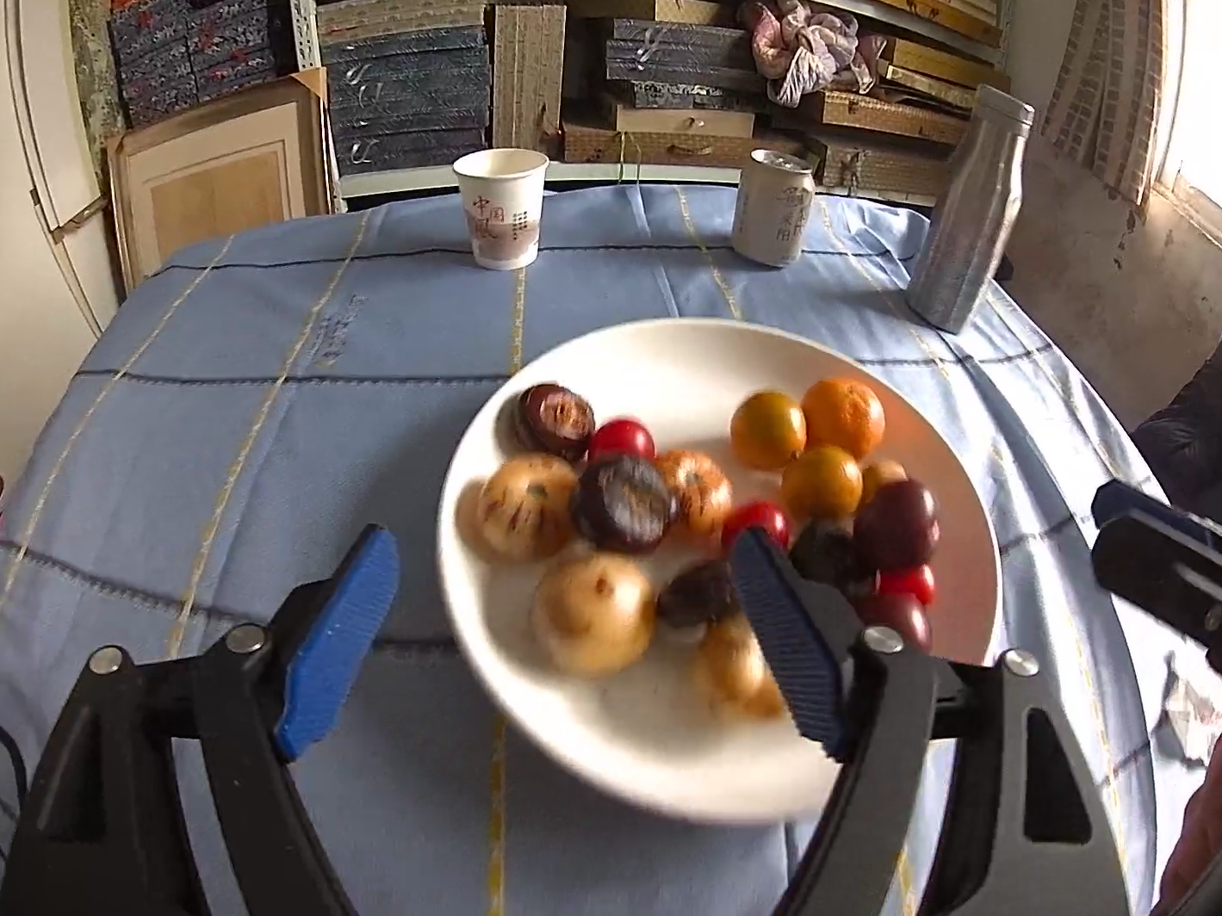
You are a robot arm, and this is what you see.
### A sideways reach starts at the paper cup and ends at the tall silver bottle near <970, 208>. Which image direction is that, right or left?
right

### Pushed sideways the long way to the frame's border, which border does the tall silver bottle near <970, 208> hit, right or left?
left

